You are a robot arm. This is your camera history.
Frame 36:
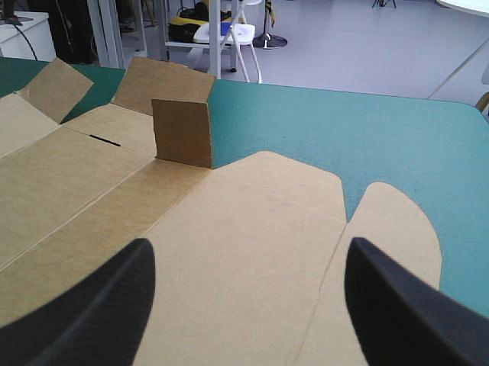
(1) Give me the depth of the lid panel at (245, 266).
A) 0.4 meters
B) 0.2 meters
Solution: A
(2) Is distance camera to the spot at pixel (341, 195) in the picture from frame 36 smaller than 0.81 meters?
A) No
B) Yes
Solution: B
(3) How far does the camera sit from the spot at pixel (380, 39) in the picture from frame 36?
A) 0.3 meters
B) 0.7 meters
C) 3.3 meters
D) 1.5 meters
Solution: C
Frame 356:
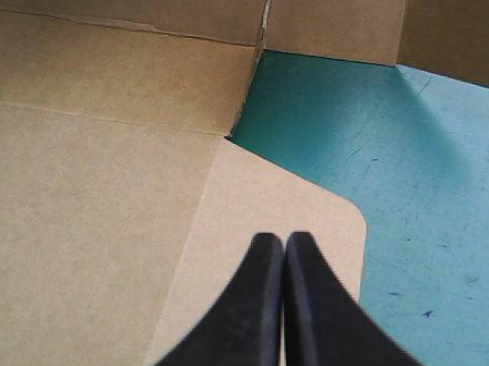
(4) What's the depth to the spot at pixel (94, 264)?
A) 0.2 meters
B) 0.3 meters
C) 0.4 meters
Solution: B
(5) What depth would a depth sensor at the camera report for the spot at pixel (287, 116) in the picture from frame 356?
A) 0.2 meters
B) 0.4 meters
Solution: B
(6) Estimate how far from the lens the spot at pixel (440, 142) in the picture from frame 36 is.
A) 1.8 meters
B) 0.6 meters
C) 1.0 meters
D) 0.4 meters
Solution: B
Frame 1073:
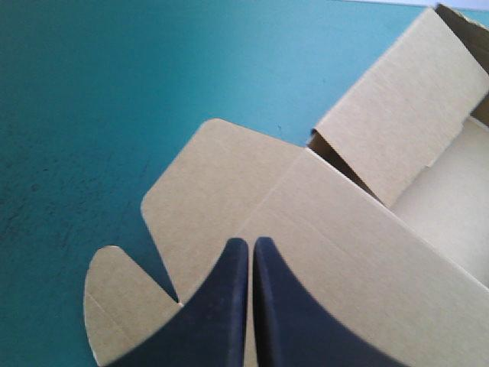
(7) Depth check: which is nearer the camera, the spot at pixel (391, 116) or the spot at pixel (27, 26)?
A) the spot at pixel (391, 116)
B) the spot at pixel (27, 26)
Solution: A
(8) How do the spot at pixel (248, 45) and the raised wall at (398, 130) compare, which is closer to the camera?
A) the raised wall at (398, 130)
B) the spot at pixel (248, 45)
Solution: A
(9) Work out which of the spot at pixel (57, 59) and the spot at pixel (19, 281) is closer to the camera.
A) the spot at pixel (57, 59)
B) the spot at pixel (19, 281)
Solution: B
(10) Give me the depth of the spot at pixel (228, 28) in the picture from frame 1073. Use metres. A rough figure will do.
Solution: 0.5 meters
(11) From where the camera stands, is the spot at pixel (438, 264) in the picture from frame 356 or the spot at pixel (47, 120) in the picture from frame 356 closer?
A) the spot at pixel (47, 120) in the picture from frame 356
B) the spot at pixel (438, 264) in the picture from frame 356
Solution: B
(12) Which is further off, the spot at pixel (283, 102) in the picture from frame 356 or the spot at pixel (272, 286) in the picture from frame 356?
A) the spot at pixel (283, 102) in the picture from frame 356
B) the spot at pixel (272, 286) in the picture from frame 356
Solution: A
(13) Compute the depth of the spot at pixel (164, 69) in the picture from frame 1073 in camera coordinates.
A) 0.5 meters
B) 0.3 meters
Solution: A
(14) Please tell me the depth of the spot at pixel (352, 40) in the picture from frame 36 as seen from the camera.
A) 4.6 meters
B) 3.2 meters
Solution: B
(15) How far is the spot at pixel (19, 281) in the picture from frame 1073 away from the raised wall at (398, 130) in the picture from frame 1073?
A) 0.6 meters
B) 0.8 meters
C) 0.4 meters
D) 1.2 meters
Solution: C
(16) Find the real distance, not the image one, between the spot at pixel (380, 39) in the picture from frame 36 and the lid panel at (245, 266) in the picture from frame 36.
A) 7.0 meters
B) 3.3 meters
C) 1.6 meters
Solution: B
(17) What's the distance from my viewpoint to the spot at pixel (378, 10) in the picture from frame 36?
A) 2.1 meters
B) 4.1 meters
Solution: B
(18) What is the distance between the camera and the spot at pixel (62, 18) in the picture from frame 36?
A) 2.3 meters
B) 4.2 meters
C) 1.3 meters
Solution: A
